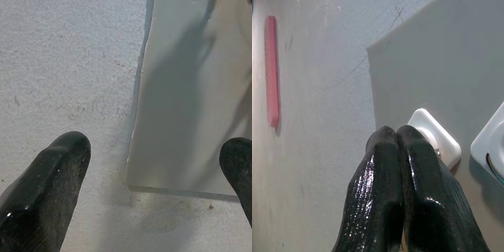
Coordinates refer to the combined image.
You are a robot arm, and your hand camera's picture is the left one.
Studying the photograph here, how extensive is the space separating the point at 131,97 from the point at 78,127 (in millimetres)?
53

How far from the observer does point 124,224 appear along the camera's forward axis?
220mm

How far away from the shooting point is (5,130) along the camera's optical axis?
0.192 meters

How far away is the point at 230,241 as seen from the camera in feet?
0.726

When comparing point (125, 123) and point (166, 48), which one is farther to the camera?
point (125, 123)

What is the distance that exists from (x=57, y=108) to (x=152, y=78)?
0.271 ft

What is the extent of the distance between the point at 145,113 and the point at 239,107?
79 mm

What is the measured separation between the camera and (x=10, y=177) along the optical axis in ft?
0.679

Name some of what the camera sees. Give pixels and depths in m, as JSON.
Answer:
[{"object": "grey panel", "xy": [207, 94], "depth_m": 0.170}]

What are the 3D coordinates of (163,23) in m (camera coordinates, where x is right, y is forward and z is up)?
(0.029, 0.156, 0.076)

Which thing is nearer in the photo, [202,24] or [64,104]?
[202,24]

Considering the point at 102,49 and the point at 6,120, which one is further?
the point at 6,120

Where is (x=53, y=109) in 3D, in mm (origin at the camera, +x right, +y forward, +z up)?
(-60, 184, 14)

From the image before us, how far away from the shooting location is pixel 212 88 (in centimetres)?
16.8

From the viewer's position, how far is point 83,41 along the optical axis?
165 mm

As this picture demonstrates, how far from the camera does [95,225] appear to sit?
0.222 meters

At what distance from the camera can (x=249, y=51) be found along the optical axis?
0.516 ft

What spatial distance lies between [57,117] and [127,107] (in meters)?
0.061
